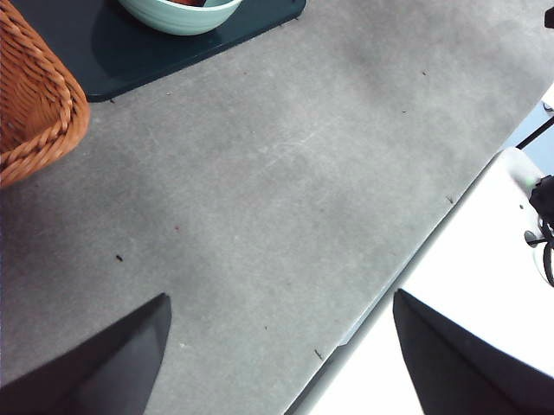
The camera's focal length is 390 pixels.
Query: Does the bowl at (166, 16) lie left or right of the jaws?
Result: That's left.
Query: In camera terms, does the TCP go up or down to point at the bowl?
Result: Nudge it up.
Query: alignment move for the basket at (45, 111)? No need to be exact.
Result: It needs 6 inches left and 2 inches up.
